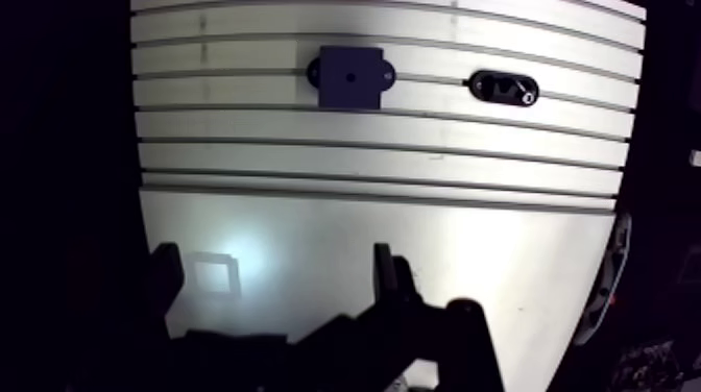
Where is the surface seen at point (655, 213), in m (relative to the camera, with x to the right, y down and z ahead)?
(1.579, 0.032, 1.593)

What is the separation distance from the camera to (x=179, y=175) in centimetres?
58.5

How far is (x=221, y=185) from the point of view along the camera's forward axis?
0.588m

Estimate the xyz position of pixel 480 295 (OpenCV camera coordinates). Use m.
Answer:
(0.227, 0.150, 0.639)

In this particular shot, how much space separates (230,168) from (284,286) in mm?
211

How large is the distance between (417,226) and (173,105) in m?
0.410

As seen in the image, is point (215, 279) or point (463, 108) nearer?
point (463, 108)

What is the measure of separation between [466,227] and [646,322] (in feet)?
7.162

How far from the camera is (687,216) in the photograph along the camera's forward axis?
1597mm

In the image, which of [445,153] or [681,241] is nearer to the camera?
[445,153]

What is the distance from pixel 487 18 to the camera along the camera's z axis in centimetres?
48.2

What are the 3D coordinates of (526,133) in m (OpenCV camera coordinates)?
(0.265, -0.107, 0.540)

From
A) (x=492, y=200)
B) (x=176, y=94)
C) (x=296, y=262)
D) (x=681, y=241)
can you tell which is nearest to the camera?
(x=176, y=94)

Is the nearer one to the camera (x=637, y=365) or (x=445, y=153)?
(x=445, y=153)

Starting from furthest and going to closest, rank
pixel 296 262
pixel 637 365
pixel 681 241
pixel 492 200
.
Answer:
pixel 637 365, pixel 681 241, pixel 296 262, pixel 492 200

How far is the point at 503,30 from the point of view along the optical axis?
483mm

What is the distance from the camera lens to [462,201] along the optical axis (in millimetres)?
585

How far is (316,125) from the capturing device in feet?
1.800

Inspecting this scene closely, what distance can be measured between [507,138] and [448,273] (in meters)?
0.234

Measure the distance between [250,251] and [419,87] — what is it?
356 millimetres

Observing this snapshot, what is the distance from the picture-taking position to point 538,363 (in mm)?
697

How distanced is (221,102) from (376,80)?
9.01 inches

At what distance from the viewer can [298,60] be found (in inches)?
20.23
